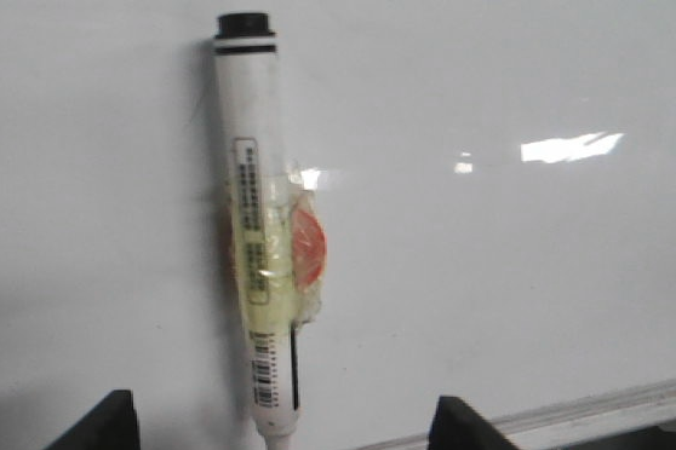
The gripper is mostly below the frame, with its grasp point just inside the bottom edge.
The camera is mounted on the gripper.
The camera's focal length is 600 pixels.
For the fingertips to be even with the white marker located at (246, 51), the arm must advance 2 in.
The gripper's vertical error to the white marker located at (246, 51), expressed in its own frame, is 3 in up.
